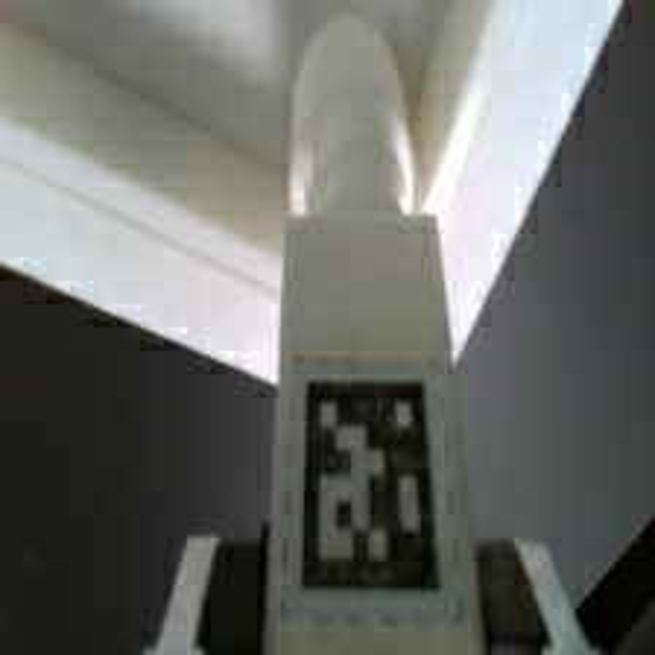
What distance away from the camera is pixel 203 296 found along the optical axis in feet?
0.452

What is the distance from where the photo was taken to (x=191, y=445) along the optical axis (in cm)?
20.1

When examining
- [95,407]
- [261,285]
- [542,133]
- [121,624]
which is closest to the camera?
[542,133]

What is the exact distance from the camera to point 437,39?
0.433 feet

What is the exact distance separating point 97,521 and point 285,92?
0.157m

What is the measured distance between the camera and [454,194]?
124 mm

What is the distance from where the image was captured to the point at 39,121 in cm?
12.1

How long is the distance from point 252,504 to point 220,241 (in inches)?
4.12

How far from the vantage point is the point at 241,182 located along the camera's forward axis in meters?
0.139

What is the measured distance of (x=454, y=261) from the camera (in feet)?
0.434

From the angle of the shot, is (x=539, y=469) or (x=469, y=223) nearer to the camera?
(x=469, y=223)

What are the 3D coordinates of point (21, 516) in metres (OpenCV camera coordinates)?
(-0.147, 0.052, 0.219)

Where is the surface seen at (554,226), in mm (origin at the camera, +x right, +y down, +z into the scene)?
(77, -19, 162)

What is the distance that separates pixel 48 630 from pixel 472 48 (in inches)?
10.83

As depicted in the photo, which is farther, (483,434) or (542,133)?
(483,434)

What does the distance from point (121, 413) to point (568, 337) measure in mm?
182

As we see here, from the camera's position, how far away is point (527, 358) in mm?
185

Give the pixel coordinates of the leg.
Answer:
(366, 440)
